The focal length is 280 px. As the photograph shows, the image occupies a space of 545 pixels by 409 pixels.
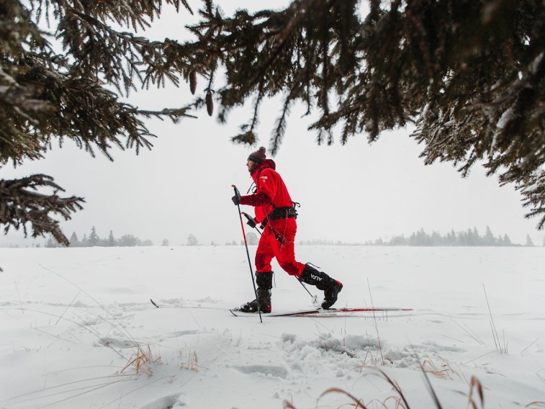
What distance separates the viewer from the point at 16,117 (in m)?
2.11

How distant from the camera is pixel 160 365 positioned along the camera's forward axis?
2038 mm

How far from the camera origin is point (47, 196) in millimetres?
1771

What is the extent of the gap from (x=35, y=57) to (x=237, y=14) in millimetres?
2371

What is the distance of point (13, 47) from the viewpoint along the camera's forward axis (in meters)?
1.51

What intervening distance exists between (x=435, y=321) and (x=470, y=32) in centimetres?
354

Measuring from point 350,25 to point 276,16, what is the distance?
1.32 ft

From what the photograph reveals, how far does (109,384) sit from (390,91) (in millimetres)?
2506

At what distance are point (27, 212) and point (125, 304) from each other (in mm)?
3251

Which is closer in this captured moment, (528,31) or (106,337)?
(528,31)

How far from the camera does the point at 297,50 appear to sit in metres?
1.83

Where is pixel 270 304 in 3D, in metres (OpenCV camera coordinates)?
(-0.04, 1.52, 4.30)

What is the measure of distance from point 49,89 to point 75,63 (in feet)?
3.03

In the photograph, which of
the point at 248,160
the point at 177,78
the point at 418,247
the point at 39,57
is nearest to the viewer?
the point at 39,57

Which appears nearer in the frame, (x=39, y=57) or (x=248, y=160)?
(x=39, y=57)

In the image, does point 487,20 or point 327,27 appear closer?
point 487,20

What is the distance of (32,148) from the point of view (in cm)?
287

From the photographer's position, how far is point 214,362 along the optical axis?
6.97ft

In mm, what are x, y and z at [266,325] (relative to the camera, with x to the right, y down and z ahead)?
(-81, 1388, 3256)

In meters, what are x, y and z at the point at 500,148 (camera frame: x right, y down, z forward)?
(1.32, -0.32, 1.70)

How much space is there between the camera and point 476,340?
276 centimetres

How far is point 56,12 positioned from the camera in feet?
9.15

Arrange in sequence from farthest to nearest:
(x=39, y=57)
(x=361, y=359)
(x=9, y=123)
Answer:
(x=39, y=57), (x=361, y=359), (x=9, y=123)
